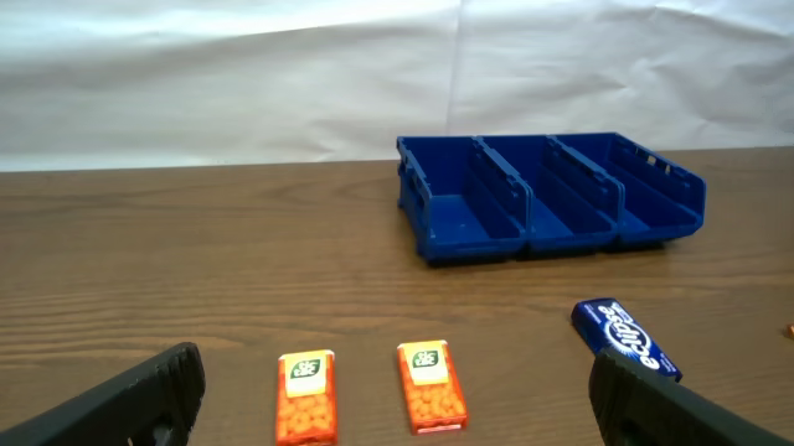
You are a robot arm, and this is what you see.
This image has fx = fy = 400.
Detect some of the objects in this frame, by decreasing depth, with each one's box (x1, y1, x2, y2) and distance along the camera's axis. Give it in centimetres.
blue plastic bin: [397, 138, 527, 261], 51.3 cm
blue plastic bin: [476, 135, 623, 253], 45.7 cm
blue plastic bin: [556, 133, 706, 245], 45.1 cm
blue gum pack: [571, 299, 682, 382], 31.0 cm
orange tic tac box: [397, 341, 468, 434], 26.5 cm
orange tic tac box: [275, 349, 337, 446], 25.1 cm

